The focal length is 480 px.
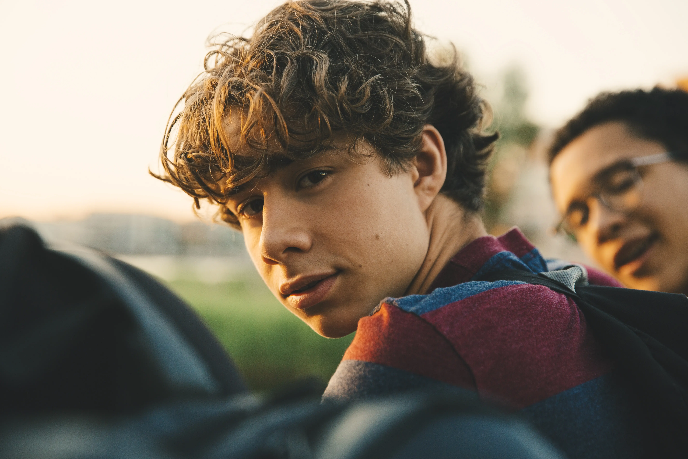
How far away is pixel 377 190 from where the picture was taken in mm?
1628

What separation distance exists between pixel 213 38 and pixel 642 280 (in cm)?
288

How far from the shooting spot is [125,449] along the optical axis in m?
0.53

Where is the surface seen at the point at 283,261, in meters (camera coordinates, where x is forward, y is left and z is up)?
(1.61, 0.20, -0.11)

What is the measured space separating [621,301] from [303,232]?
3.15 ft

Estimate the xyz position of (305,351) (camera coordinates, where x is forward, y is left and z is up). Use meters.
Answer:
(7.44, 0.60, -1.89)

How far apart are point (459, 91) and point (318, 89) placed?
2.76 feet

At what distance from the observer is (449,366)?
3.52 feet

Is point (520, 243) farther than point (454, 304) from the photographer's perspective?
Yes

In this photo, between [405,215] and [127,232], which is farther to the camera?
[127,232]

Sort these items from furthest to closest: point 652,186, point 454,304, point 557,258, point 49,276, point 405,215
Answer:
point 652,186 → point 557,258 → point 405,215 → point 454,304 → point 49,276

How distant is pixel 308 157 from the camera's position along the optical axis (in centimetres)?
156

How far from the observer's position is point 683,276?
2.93m

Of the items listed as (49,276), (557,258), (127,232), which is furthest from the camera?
(127,232)

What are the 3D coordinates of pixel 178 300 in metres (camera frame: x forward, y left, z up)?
(1.24, 0.43, -0.18)

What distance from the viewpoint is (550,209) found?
18.6ft

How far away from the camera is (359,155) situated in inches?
64.7

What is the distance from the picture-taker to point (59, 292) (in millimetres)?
880

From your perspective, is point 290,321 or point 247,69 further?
point 290,321

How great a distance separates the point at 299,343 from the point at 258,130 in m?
6.26

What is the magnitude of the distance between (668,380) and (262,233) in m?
1.19

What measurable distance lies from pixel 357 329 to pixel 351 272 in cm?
32

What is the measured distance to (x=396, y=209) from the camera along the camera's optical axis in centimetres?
166
